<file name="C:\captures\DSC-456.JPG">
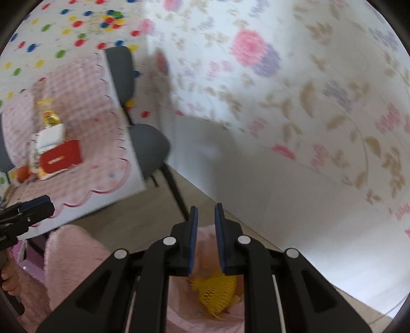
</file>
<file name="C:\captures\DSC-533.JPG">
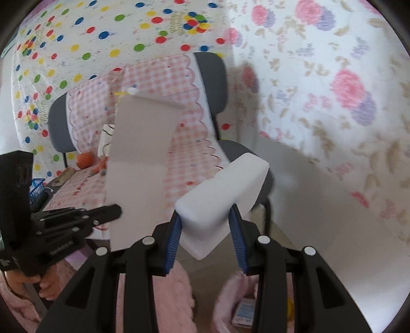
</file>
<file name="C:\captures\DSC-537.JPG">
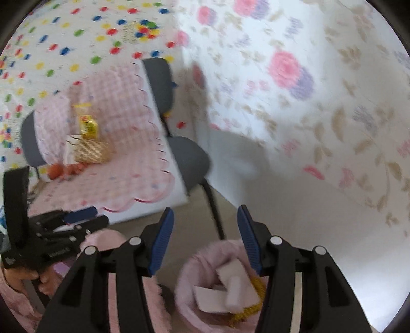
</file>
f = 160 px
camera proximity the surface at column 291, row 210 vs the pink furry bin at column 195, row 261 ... The pink furry bin at column 195, row 261.
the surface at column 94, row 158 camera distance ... 434 mm.
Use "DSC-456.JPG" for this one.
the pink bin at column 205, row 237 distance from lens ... 374 mm.
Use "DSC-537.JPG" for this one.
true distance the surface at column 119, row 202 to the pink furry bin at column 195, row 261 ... 232 mm.
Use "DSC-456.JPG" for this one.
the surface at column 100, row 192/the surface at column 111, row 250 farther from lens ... The surface at column 111, row 250.
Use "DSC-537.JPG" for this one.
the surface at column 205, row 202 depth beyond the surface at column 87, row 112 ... 476 mm.
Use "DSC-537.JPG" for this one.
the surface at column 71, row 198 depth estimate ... 295 mm.
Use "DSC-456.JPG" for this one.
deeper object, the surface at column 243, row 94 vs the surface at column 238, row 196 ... The surface at column 238, row 196.
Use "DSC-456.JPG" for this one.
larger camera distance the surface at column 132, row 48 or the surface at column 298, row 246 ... The surface at column 132, row 48.
